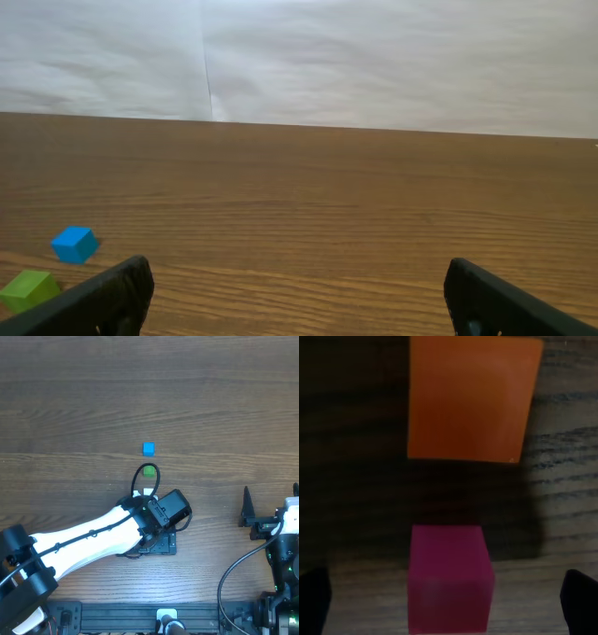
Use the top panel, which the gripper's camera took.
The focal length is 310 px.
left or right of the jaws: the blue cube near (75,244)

Left, as far as I can tell.

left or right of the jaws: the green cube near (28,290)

Left, as far as I can tell.

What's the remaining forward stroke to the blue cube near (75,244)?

About 15.8 centimetres along the axis.

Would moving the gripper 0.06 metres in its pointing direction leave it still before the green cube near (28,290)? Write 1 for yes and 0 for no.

1

